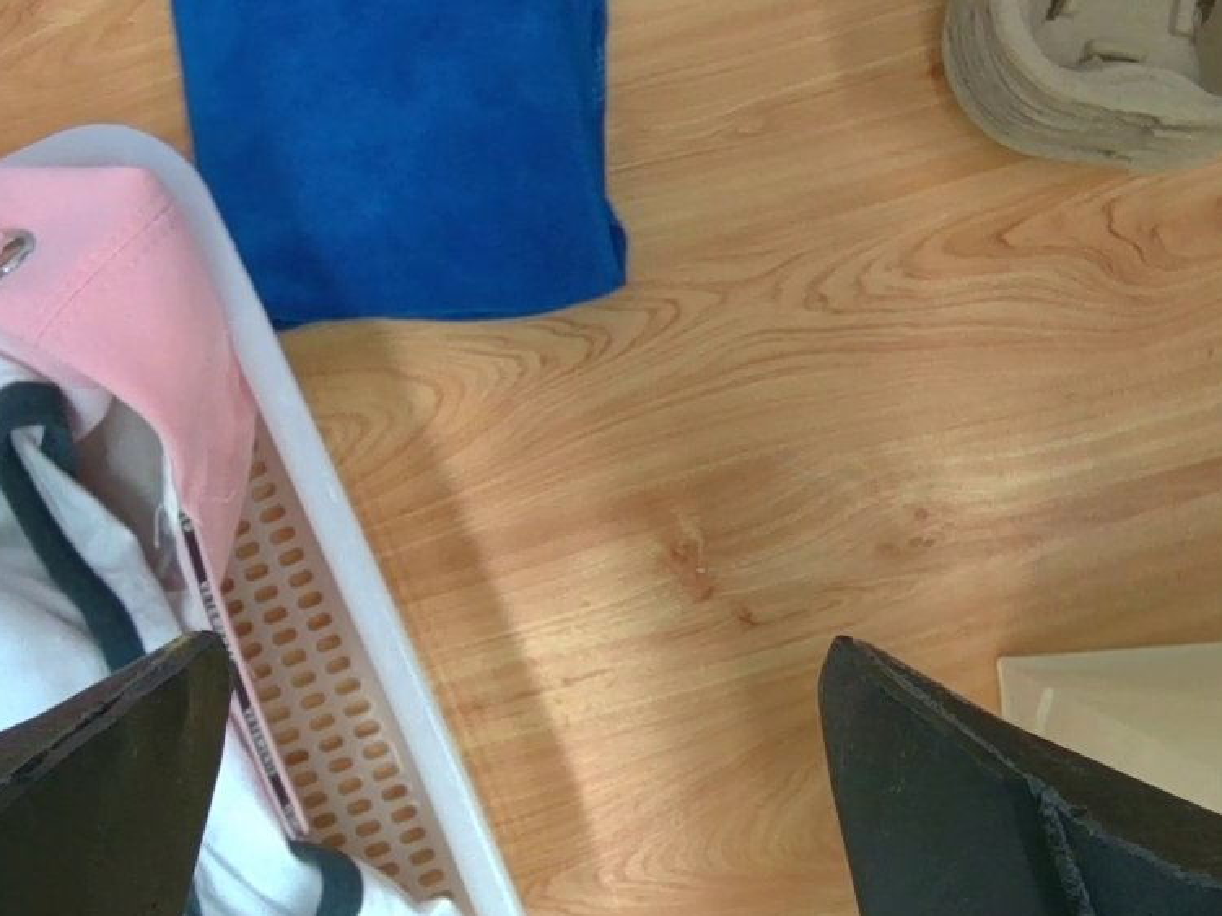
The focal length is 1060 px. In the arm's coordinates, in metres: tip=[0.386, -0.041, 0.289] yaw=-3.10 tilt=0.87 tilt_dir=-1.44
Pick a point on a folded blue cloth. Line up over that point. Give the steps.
Folded blue cloth: at (391, 106)
Where the gripper would land: (599, 569)
Offset right in the picture ~ -0.078 m
Offset up in the picture ~ 0.171 m
Picture right, in the arm's axes = (cos(yaw), sin(yaw)) = (cos(-3.10), sin(-3.10)) = (-0.999, -0.042)
Picture up, in the arm's axes = (-sin(yaw), cos(yaw)) = (0.042, -0.999)
Move = offset right * picture right + offset up * picture up = -0.078 * (-0.999, -0.042) + 0.171 * (0.042, -0.999) = (0.085, -0.168) m
New position = tip + move = (0.386, -0.041) + (0.085, -0.168) = (0.471, -0.209) m
Distance to move = sqrt(0.085**2 + (-0.168)**2) = 0.188 m
Lined up already (within 0.02 m)? 0.188 >= 0.02, so no
